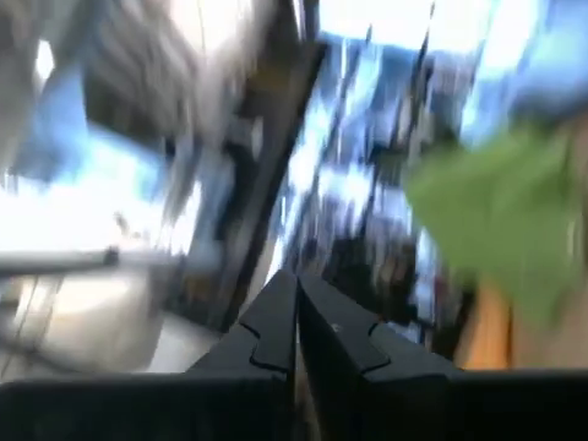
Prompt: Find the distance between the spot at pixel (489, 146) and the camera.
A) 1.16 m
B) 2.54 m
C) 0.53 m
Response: C) 0.53 m

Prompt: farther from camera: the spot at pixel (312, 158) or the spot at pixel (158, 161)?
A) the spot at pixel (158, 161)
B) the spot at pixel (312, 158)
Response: B) the spot at pixel (312, 158)

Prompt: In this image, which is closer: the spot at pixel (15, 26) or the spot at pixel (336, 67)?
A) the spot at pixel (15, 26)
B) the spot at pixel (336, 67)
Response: A) the spot at pixel (15, 26)

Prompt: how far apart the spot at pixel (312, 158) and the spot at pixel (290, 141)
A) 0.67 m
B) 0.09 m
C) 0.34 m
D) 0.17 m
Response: C) 0.34 m

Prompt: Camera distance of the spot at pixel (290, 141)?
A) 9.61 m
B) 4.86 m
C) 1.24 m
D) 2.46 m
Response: B) 4.86 m

